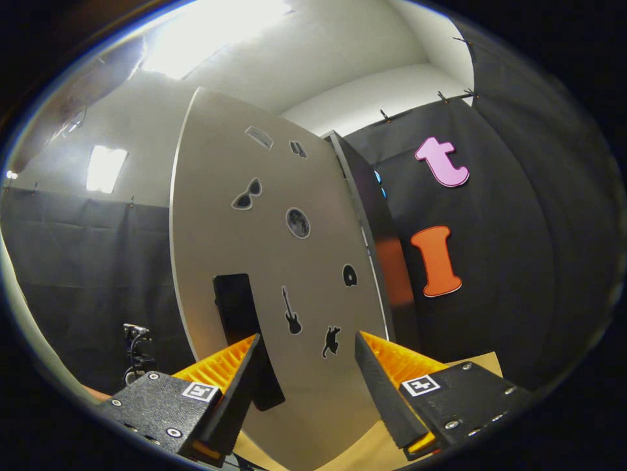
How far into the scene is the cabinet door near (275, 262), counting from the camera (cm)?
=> around 20.7 cm
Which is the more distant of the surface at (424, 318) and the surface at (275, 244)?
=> the surface at (424, 318)
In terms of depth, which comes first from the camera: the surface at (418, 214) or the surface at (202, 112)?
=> the surface at (202, 112)
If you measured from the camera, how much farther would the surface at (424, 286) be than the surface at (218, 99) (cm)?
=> around 54.0 cm
